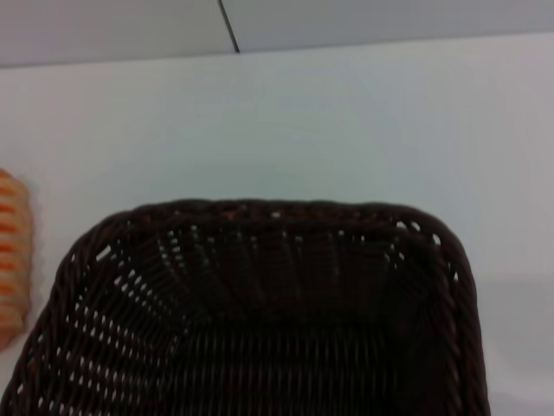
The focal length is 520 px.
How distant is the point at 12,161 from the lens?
44.1cm

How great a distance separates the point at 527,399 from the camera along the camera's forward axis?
297 millimetres

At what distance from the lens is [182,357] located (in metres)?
0.341

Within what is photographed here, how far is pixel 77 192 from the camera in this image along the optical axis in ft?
1.353

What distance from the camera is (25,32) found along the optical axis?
472 mm

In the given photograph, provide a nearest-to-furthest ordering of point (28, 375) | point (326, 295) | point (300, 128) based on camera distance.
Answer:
1. point (28, 375)
2. point (326, 295)
3. point (300, 128)

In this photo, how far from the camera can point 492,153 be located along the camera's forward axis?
0.372m

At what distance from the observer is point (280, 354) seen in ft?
1.084

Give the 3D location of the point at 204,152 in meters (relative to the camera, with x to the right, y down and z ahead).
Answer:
(-0.062, -0.045, 0.413)

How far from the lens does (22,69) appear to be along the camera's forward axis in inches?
19.80

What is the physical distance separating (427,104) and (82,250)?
0.886 feet

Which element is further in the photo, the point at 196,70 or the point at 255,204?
the point at 196,70

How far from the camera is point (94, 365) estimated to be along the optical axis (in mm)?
282

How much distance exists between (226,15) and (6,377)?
1.032 ft

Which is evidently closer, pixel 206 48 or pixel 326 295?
pixel 326 295

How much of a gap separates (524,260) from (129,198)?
0.919ft

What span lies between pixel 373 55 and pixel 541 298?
0.231 metres

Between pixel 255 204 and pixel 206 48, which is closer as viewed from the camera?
pixel 255 204

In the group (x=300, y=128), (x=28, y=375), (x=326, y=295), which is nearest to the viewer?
(x=28, y=375)

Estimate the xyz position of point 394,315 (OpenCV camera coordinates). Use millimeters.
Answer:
(66, 63, 311)

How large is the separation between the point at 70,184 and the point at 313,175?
194mm

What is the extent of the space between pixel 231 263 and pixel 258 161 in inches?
4.77

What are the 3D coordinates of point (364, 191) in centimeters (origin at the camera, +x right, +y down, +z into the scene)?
(5.8, -1.3, 37.2)
